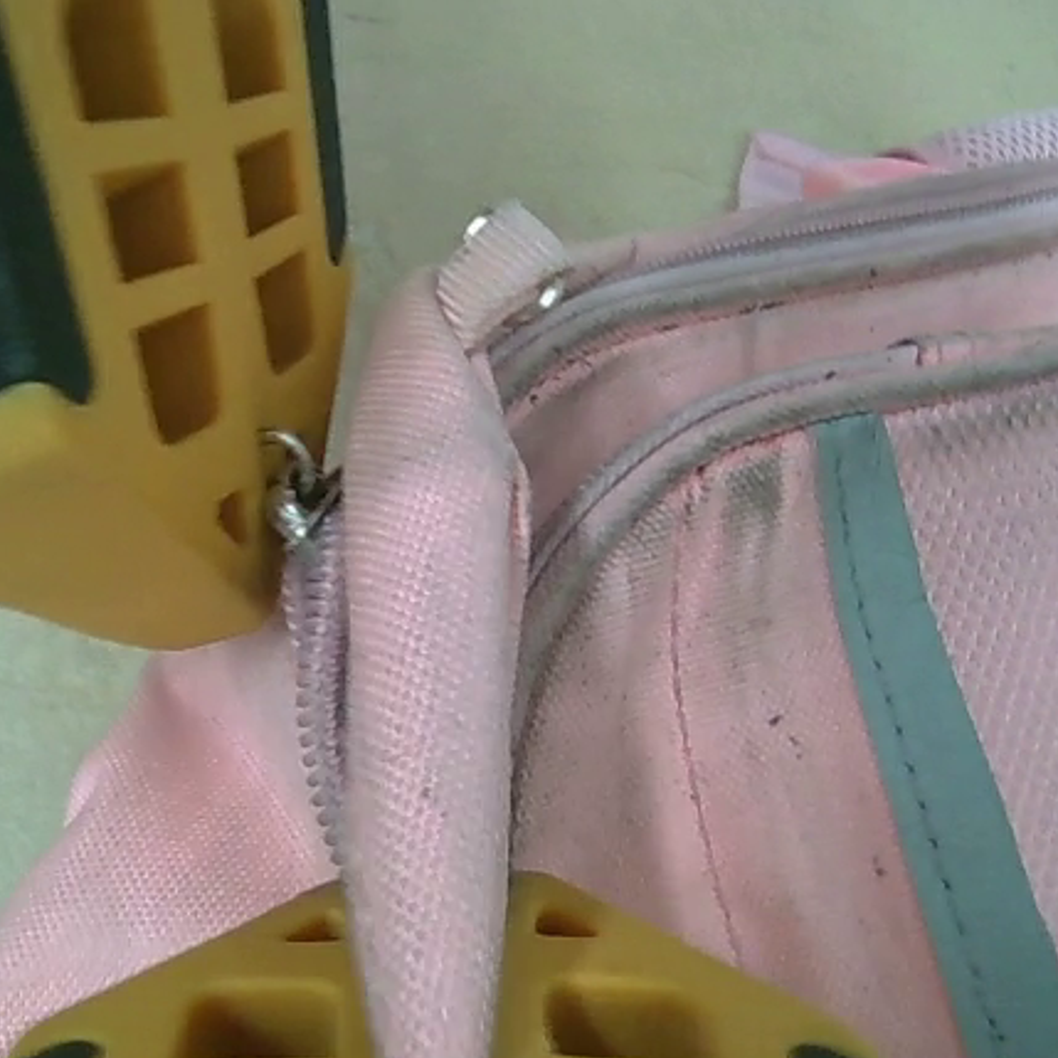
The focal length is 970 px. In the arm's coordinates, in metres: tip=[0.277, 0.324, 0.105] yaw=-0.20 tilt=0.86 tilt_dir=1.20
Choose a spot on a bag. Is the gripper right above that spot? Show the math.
Bag: pixel (758, 580)
Spot straight below the gripper: (445, 926)
Offset right in the image ≈ 0.037 m
Offset up in the image ≈ 0.038 m
Image right, in the arm's axes = (cos(yaw), sin(yaw)) = (cos(-0.20), sin(-0.20)) = (0.980, -0.199)
Image up, in the arm's axes = (-sin(yaw), cos(yaw)) = (0.199, 0.980)
Move = offset right × image right + offset up × image up = 0.037 × (0.980, -0.199) + 0.038 × (0.199, 0.980) = (0.044, 0.030) m
New position = tip + move = (0.277, 0.324) + (0.044, 0.030) = (0.321, 0.354) m
Distance to move = √(0.044² + 0.030²) = 0.053 m
Lined up (within 0.02 m)? 0.053 ≥ 0.02, so no
